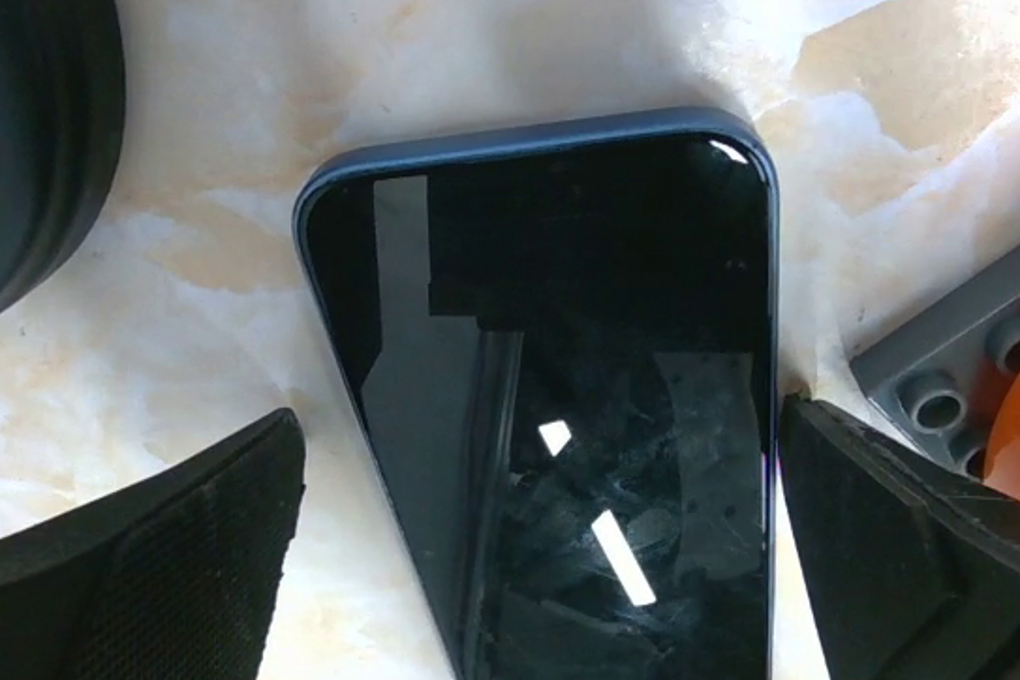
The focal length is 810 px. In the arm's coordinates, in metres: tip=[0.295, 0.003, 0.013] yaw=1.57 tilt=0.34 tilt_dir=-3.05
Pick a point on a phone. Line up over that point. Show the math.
Phone: at (540, 260)
Where the gripper would land: (550, 423)
Offset right in the picture: about -0.002 m
Offset up in the picture: about 0.036 m
Picture right, in the arm's axes = (cos(yaw), sin(yaw)) = (cos(1.57), sin(1.57)) = (0.001, 1.000)
Picture up, in the arm's axes = (-sin(yaw), cos(yaw)) = (-1.000, 0.001)
Move = offset right * picture right + offset up * picture up = -0.002 * (0.001, 1.000) + 0.036 * (-1.000, 0.001) = (-0.036, -0.002) m
New position = tip + move = (0.295, 0.003) + (-0.036, -0.002) = (0.259, 0.001) m
Distance to move = sqrt((-0.036)^2 + (-0.002)^2) = 0.036 m
Lined up already (within 0.02 m)? 0.036 >= 0.02, so no
